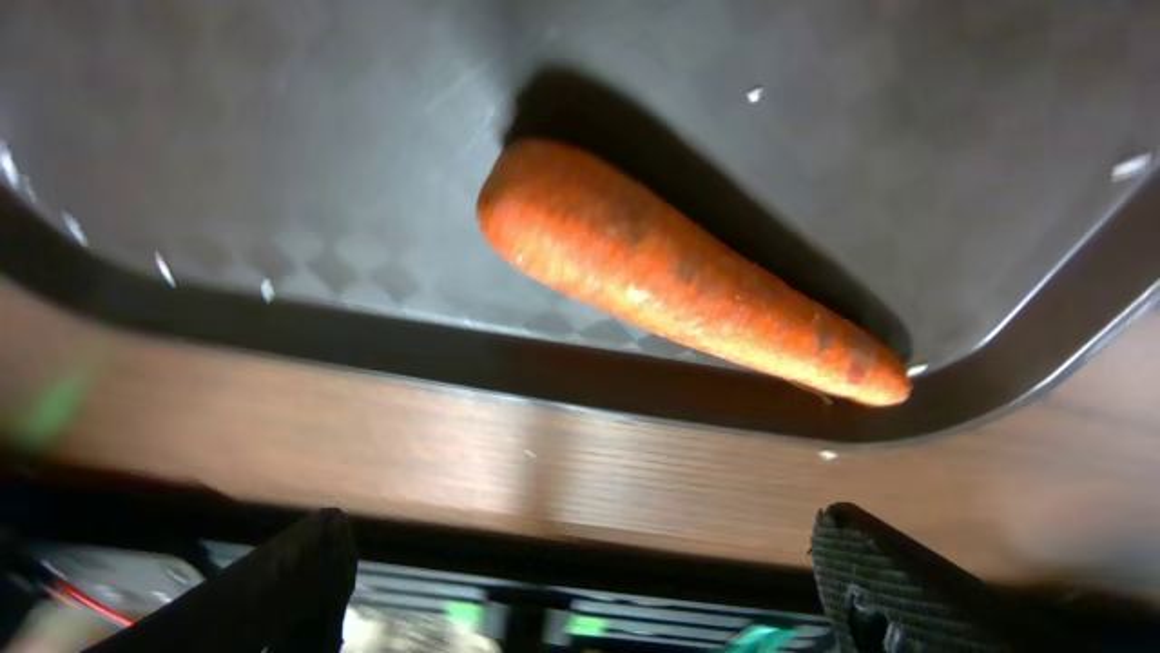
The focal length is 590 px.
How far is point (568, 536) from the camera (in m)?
0.276
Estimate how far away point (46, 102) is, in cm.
13.4
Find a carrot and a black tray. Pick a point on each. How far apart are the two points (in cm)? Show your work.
Carrot: pixel (577, 225), depth ~ 11.9 cm
Black tray: pixel (256, 142), depth ~ 13.9 cm
Difference in the image plane ~ 8.0 cm
Depth difference = 13.9 - 11.9 = 2.0 cm
Total distance = sqrt(difference in the image plane**2 + depth difference**2) = sqrt(8.0**2 + 2.0**2) = 8.2 cm
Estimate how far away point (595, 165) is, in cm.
12.3
